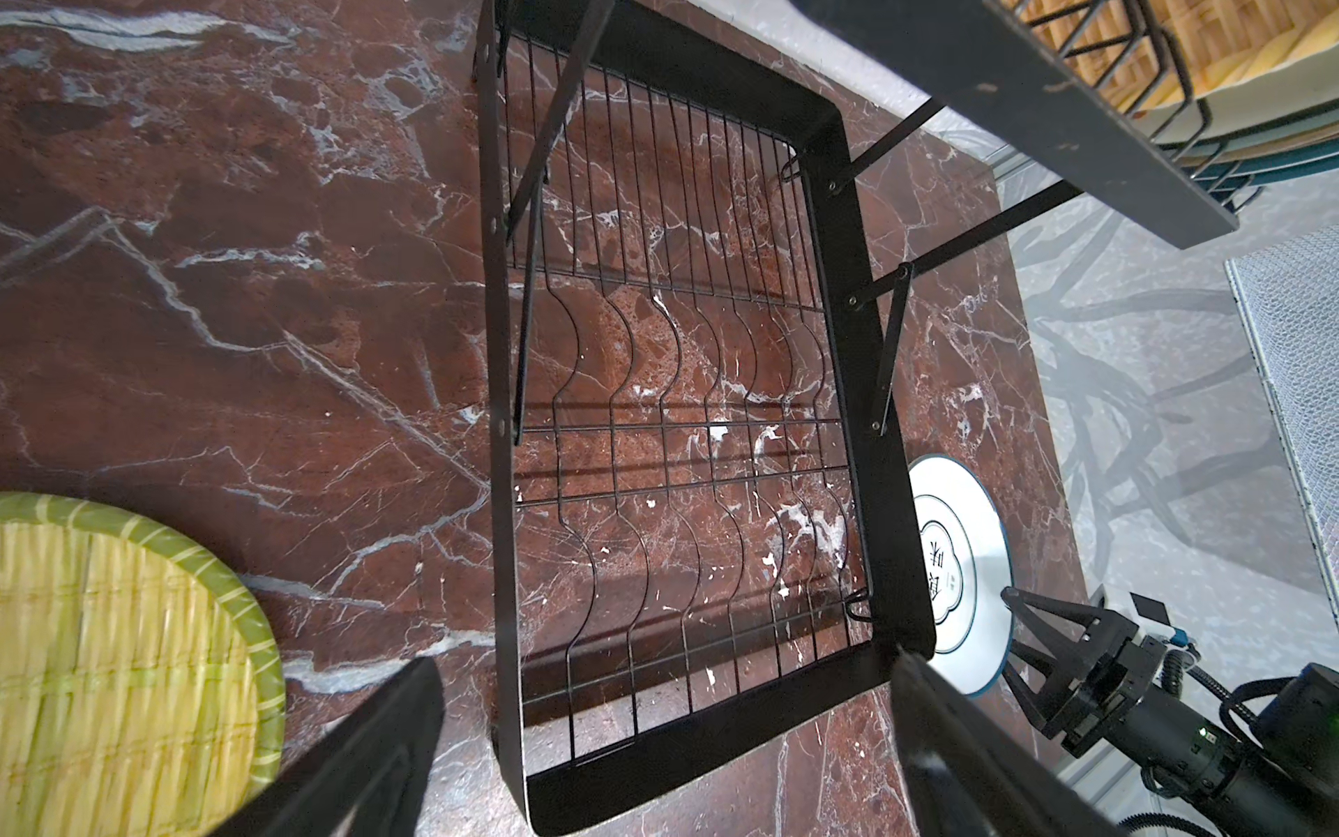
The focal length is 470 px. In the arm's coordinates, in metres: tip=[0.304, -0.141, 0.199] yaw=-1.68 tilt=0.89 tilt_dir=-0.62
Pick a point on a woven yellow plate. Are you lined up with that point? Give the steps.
Woven yellow plate: pixel (141, 678)
Going straight down, the gripper lands at: (511, 616)
Offset right in the picture ≈ -0.126 m
Offset up in the picture ≈ -0.019 m
Picture right, in the arm's axes = (cos(yaw), sin(yaw)) = (cos(-1.68), sin(-1.68)) = (-0.109, -0.994)
Picture up, in the arm's axes = (-sin(yaw), cos(yaw)) = (0.994, -0.109)
Move = offset right · picture right + offset up · picture up = -0.126 · (-0.109, -0.994) + (-0.019) · (0.994, -0.109) = (-0.005, 0.127) m
Target = tip + move = (0.304, -0.141) + (-0.005, 0.127) = (0.299, -0.014) m
Distance to move = √((-0.005)² + 0.127²) = 0.127 m
Lined up (within 0.02 m)? 0.127 ≥ 0.02, so no
